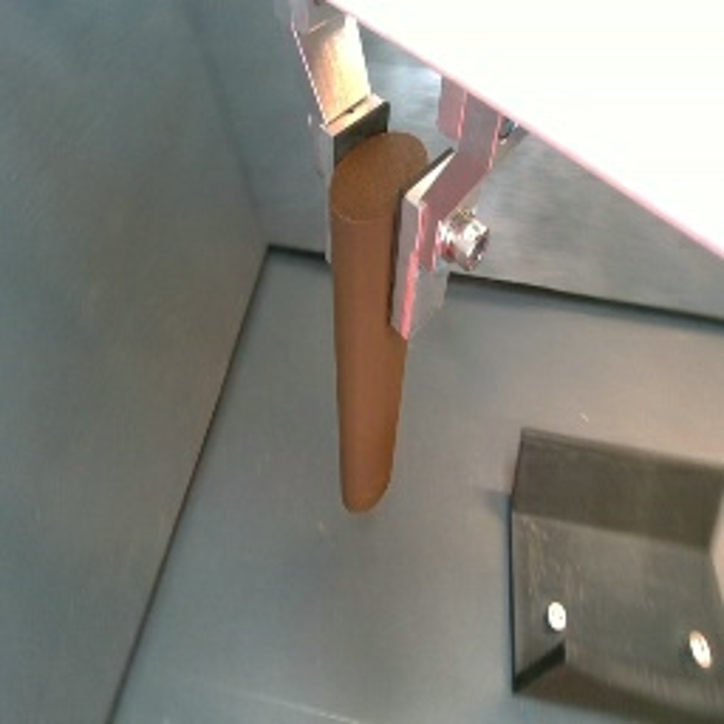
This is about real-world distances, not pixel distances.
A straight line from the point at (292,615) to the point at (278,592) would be 13 millimeters long.
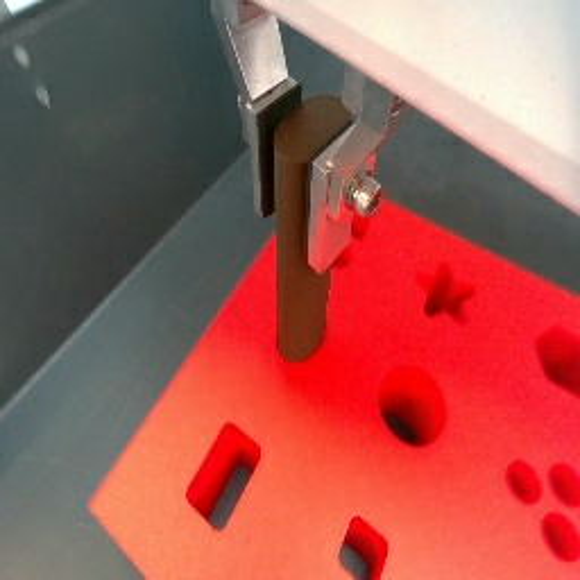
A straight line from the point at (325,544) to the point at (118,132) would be 256 millimeters long.
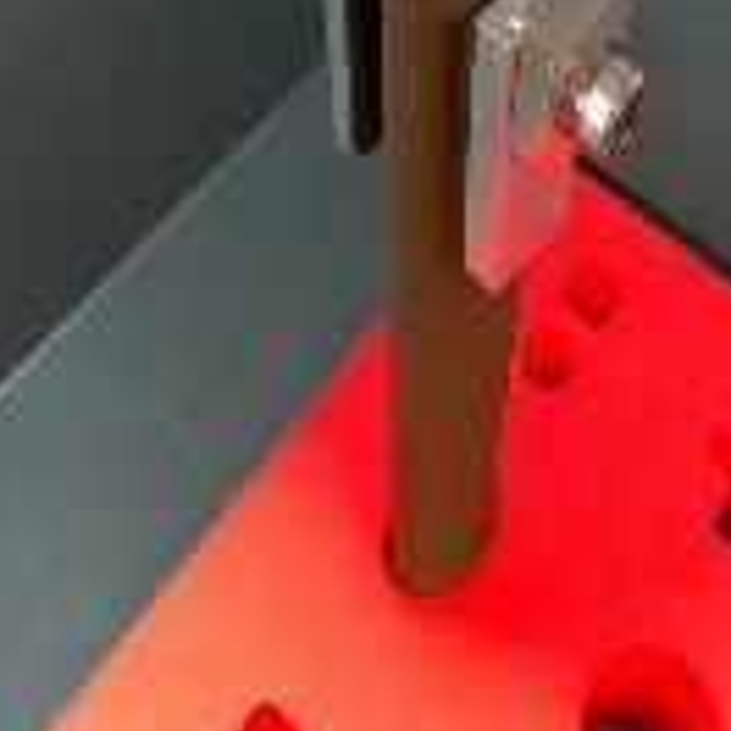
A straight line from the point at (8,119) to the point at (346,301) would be 128 millimeters long.
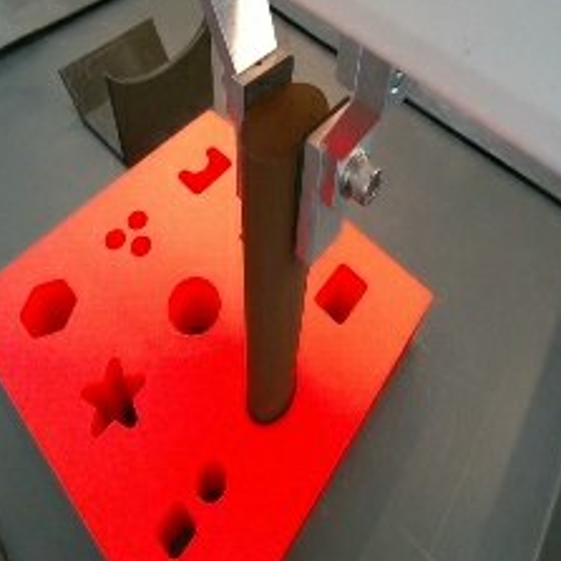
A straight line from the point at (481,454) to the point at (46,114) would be 476 millimeters long.
